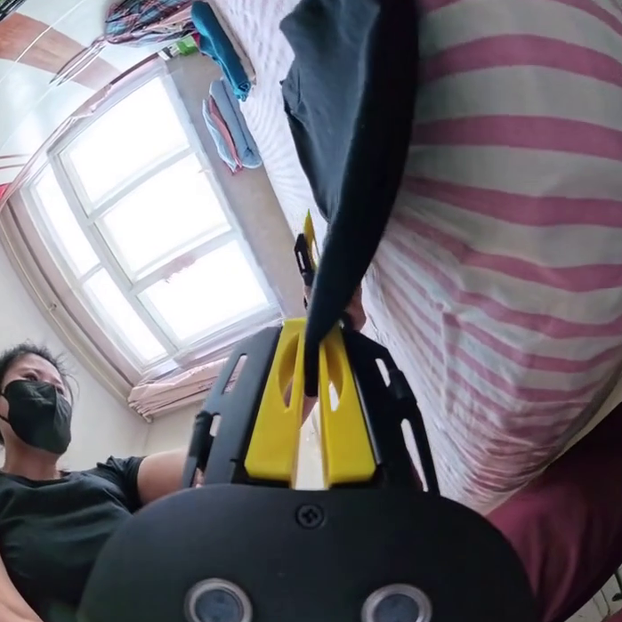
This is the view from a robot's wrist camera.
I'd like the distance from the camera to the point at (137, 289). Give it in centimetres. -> 304.4 cm
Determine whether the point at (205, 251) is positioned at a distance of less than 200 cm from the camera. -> no
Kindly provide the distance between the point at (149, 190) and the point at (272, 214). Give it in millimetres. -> 1643 mm
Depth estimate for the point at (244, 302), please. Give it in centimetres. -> 358.3 cm
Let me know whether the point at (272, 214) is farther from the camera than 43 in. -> yes
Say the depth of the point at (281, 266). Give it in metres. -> 2.997 m
